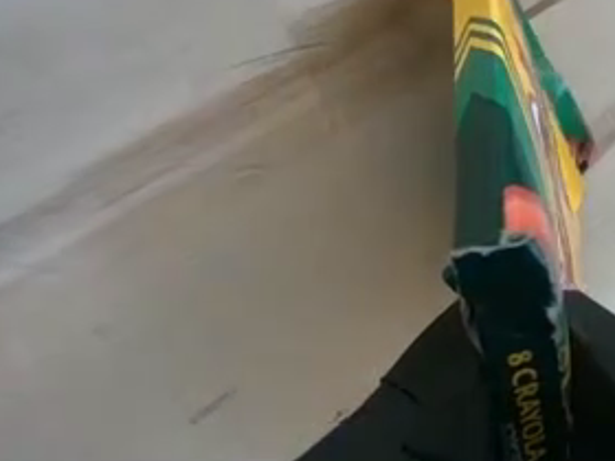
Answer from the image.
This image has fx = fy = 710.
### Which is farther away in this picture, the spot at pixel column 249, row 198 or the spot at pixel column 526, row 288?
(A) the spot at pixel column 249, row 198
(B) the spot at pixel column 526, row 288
A

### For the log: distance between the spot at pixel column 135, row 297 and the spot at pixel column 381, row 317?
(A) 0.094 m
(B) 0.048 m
B

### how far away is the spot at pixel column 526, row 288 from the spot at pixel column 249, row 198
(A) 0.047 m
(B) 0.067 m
B

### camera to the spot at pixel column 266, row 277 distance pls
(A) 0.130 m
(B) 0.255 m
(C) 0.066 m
A

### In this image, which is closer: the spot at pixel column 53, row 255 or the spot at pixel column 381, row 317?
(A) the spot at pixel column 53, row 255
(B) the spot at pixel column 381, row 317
A

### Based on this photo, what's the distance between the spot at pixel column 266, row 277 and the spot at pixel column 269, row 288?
0.002 m

